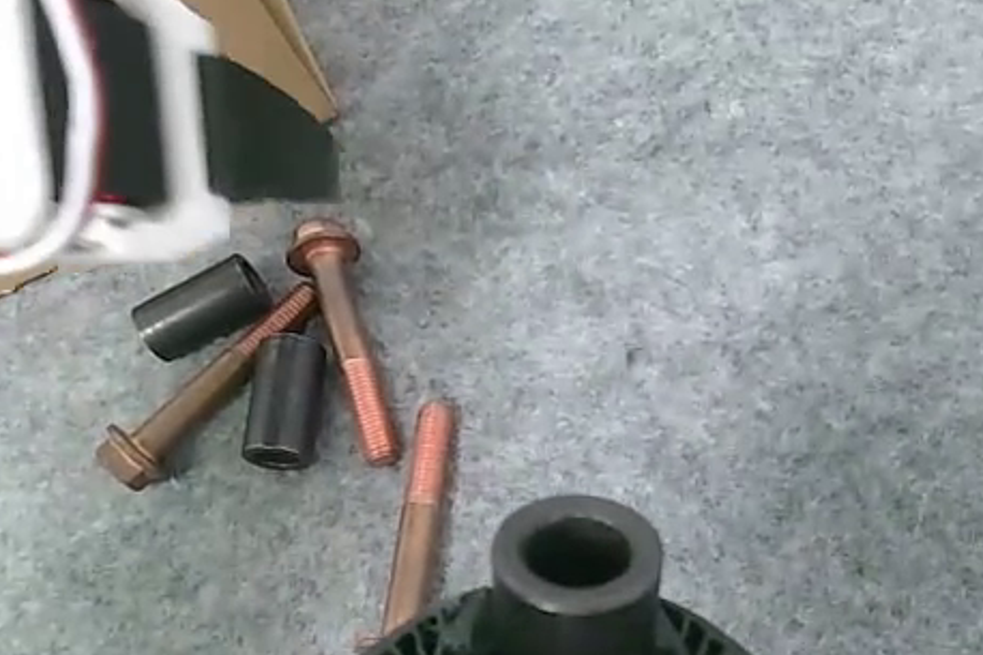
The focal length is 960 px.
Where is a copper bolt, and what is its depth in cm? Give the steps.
Position in the image: (323, 252)
Edges: (310, 220), (398, 446)
Apparent span = sqrt((398 - 310)**2 + (446 - 220)**2) = 243 px
True span ~ 7.1 cm
Depth = focal length * true span / apparent span = 960 * 7.1 / 243 = 28.0 cm
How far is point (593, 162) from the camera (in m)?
0.29
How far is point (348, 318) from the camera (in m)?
0.27
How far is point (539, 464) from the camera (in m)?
0.26
